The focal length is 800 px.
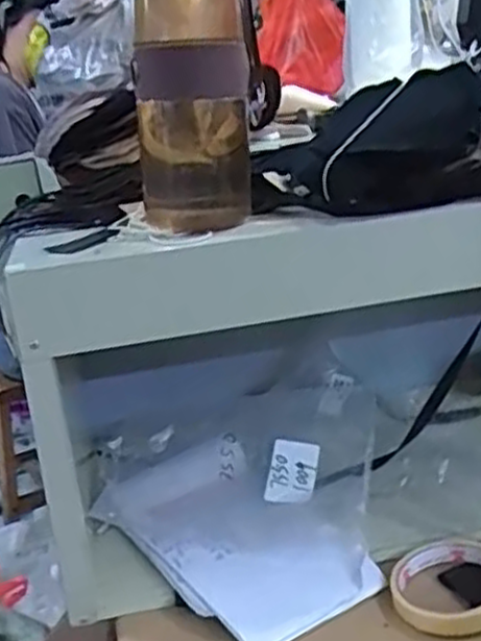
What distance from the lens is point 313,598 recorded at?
0.580 meters

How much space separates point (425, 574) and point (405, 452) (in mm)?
104

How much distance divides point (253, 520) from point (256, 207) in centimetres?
26.0

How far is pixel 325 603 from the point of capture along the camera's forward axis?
57.7cm

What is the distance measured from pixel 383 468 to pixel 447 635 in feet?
0.530

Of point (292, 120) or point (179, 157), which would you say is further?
point (292, 120)

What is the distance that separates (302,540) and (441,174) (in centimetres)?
30.4

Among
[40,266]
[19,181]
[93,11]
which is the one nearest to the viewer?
[40,266]

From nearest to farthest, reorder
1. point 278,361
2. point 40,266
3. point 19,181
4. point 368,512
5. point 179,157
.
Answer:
point 40,266 → point 179,157 → point 368,512 → point 278,361 → point 19,181

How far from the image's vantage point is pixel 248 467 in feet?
2.335

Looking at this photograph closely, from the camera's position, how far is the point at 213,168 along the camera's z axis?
0.606 meters

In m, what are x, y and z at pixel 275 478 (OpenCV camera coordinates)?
(0.031, 0.139, 0.695)

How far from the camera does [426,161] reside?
56.4 cm

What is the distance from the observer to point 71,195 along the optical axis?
27.91 inches

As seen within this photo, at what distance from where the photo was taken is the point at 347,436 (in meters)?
0.731

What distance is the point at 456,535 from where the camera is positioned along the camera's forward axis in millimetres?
641

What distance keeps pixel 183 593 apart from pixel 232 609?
43 mm

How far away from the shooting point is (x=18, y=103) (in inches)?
68.18

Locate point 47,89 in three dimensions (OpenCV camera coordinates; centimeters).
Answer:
(-27.3, -32.8, 113.7)

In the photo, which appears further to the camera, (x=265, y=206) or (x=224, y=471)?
(x=224, y=471)

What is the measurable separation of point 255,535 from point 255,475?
0.066m

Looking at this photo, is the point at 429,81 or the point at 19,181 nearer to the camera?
the point at 429,81

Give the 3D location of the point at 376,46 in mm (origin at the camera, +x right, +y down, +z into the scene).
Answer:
(217, -439, 1281)
